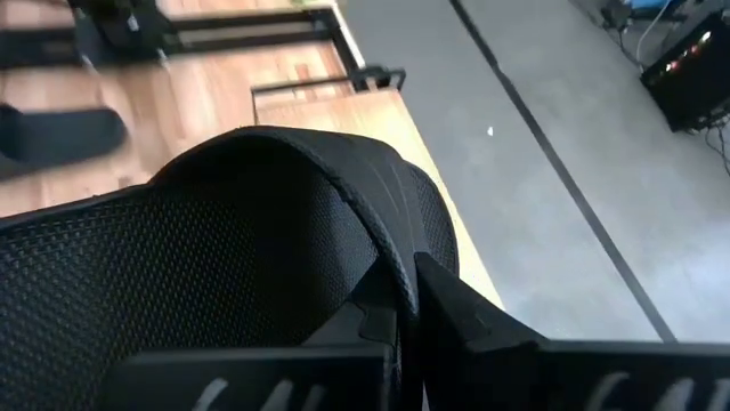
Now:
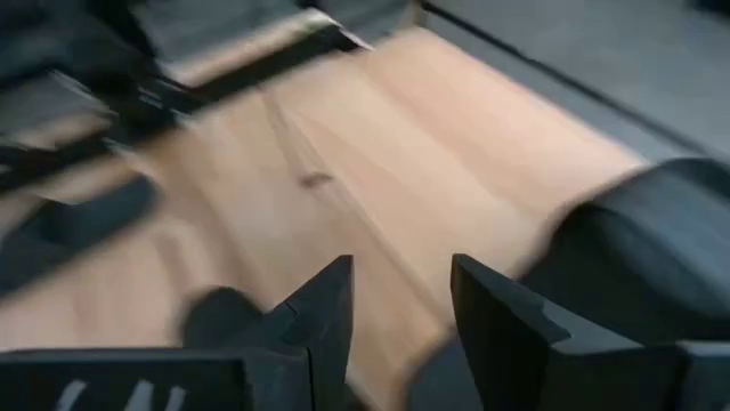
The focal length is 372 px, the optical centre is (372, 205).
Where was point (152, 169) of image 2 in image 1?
[119, 102]
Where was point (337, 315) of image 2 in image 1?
on the gripper
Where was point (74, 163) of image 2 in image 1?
[34, 64]
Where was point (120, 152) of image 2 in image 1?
[90, 71]
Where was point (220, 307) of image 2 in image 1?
hidden
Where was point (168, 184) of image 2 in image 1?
[134, 125]
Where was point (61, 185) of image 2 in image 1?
[13, 82]
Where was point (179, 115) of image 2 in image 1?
[158, 53]
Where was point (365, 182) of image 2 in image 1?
hidden
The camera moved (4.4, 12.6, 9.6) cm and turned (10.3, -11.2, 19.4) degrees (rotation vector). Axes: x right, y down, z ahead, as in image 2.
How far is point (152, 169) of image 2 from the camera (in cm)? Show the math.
In image 1: (119, 102)
Lens distortion: small
Without the rotation = (119, 102) rotated by (-10.3, 11.2, -19.4) degrees = (209, 244)
Disparity in y = 244 − 169 = 75 px
Pixels from centre = 244 − 205 = 39 px
Depth = (focal length × move down − pixels from centre × move ahead) / disparity = (372 × 12.6 − 39 × 9.6) / 75 = (4687.2 − 374.4) / 75 = 4312.8 / 75 = 57.5 cm
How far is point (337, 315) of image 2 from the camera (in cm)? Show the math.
In image 1: it moves with the camera, so can't triangulate
Depth by eye ≈ 7.5 cm
